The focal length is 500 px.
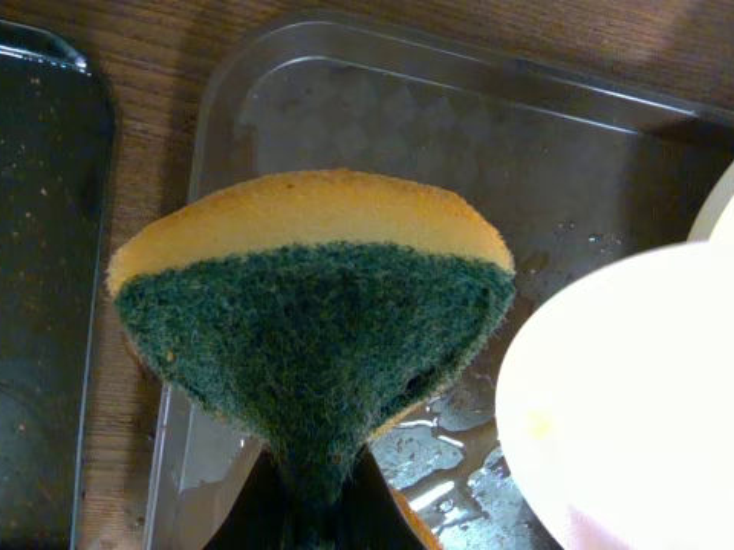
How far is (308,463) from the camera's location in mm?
75

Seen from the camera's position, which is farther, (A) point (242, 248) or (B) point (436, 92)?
(B) point (436, 92)

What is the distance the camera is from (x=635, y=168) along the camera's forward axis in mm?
245

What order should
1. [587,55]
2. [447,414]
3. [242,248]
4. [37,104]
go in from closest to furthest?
[242,248]
[37,104]
[587,55]
[447,414]

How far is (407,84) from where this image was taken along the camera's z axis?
0.697 feet

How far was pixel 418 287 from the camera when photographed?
0.219 ft

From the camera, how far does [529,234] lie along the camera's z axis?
24.3 centimetres

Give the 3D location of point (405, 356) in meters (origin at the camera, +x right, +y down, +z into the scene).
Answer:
(0.005, 0.012, 0.072)

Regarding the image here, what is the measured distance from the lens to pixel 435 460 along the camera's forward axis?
269mm

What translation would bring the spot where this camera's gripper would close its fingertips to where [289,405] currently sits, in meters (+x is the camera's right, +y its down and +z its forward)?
(-0.001, -0.015, -0.025)

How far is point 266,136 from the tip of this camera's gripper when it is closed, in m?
0.148

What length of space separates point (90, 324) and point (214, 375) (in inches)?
6.86

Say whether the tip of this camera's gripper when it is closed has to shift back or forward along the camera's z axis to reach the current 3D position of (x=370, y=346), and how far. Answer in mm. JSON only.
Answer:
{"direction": "back", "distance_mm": 26}

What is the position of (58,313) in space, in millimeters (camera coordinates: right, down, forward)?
(-136, 17, 206)

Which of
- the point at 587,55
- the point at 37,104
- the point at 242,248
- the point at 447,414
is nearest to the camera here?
the point at 242,248

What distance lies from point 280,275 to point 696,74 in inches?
10.08

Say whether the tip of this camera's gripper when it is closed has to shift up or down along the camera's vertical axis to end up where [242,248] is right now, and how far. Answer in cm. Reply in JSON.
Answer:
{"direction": "up", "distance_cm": 3.7}

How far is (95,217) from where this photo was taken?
199 millimetres

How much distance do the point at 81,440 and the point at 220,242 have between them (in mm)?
216

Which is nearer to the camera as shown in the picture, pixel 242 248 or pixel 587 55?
pixel 242 248

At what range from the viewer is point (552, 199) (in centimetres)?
24.1

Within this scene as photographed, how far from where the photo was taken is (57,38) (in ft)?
0.588

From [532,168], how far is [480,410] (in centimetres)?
12.4

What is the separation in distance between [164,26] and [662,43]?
0.215 metres

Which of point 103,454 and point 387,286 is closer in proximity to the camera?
point 387,286

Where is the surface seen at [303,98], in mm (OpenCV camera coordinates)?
(-27, -73, 205)

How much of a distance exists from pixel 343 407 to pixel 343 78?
0.553 feet
